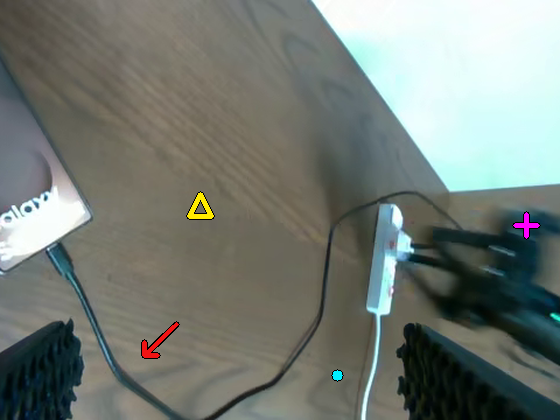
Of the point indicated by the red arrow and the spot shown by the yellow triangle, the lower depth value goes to the point indicated by the red arrow.
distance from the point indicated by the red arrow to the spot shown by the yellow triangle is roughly 156 mm
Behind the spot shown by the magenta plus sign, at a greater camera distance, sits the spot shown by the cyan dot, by 243 mm.
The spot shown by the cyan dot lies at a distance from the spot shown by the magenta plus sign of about 378 mm.
